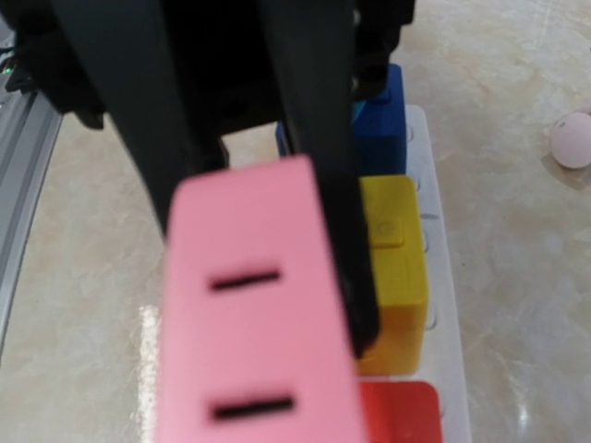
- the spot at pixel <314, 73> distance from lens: 7.3cm.
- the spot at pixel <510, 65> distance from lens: 37.3cm.
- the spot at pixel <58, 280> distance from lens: 28.1cm.
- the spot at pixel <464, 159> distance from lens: 30.8cm.
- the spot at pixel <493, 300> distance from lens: 23.9cm.
